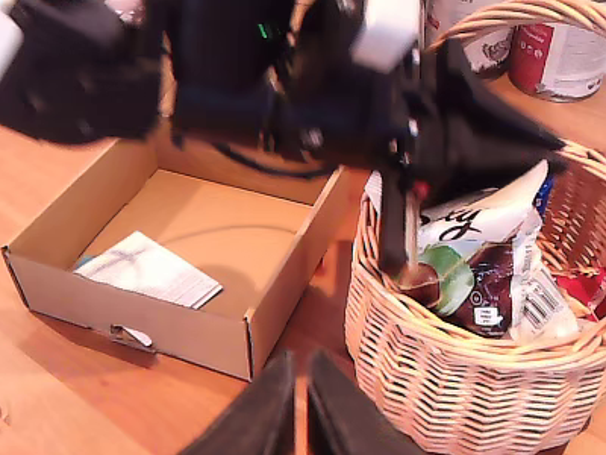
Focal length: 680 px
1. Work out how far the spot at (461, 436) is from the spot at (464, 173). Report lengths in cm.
16.7
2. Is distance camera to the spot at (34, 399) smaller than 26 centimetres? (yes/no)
No
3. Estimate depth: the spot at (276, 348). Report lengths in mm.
509
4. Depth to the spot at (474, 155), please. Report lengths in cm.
33.7
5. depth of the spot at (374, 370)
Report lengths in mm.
427
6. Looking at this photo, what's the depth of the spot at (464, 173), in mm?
333
